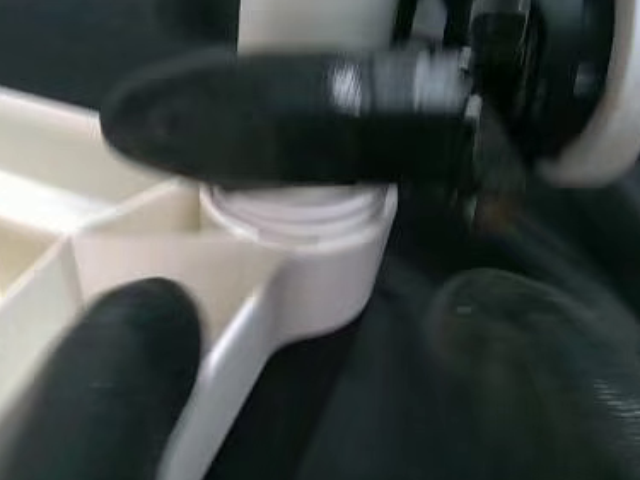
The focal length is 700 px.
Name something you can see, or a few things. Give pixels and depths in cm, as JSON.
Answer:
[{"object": "corner socket", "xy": [296, 228], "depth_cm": 16.9}]

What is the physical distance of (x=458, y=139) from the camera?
13.7 cm

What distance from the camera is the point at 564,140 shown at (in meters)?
0.148

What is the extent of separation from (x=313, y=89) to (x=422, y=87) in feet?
0.068

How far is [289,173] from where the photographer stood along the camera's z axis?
5.41 inches

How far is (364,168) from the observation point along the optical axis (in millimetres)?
137

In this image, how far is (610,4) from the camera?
0.449 feet

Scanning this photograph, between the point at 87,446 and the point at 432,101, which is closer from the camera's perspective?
the point at 87,446

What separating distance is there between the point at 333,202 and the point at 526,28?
56 mm

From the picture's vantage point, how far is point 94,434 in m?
0.062

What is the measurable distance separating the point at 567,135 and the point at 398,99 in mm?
40

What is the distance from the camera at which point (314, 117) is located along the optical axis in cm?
13.1

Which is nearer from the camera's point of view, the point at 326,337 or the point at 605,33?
the point at 605,33

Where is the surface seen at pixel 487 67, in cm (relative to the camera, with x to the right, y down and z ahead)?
(3.3, -3.4, 14.3)

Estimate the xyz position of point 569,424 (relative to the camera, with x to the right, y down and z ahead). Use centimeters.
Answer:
(2.4, 1.8, 6.8)

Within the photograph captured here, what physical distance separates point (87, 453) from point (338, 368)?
0.484 ft

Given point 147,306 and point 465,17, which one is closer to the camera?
point 147,306

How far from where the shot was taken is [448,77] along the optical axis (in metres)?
0.136
